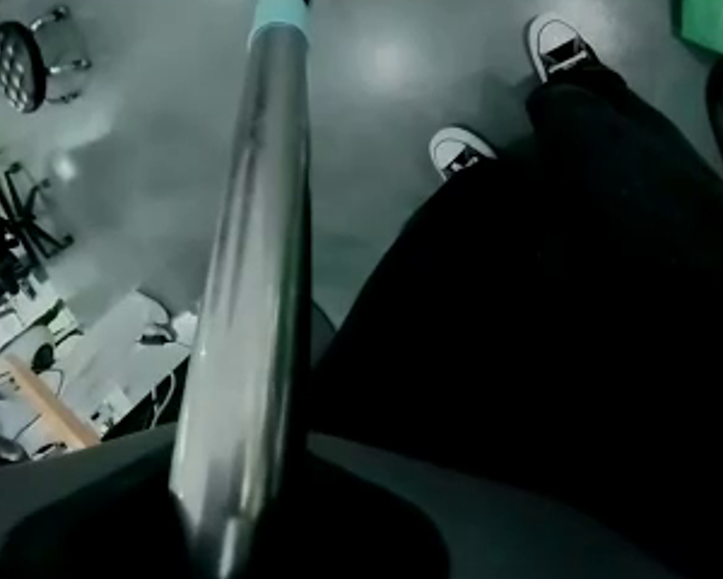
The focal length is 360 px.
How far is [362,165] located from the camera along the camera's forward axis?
2.807 feet

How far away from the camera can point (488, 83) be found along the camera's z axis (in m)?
0.67

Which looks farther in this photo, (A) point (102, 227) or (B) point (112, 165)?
(A) point (102, 227)

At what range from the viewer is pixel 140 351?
1566mm

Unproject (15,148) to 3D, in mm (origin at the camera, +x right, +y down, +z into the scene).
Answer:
(-1978, -808, 1381)

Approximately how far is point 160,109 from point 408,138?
2.536 ft

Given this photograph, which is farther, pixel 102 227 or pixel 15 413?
pixel 102 227

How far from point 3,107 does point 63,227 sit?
828 mm

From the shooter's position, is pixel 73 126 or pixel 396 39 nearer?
pixel 396 39

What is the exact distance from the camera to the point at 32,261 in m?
2.12

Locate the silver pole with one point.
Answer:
(249,232)

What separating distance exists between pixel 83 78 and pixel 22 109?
266 mm

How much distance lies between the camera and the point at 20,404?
1046mm

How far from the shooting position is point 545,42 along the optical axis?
537mm

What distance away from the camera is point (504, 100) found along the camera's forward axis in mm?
675

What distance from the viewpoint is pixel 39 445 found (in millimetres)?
1102

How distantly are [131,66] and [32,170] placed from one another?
130.2 centimetres

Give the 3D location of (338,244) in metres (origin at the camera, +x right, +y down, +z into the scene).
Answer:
(-0.061, -0.123, 1.026)
